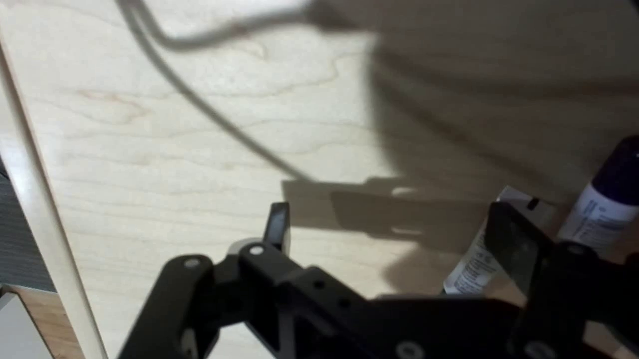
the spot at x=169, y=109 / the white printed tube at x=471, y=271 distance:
0.159 meters
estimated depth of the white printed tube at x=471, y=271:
0.176 meters
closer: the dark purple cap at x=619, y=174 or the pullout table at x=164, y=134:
The dark purple cap
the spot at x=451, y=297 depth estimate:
0.098 meters
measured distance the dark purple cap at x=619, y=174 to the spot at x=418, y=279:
0.100 meters
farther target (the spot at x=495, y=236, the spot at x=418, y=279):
The spot at x=418, y=279
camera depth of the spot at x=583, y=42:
0.125 meters
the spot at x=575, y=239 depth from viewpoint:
0.149 meters
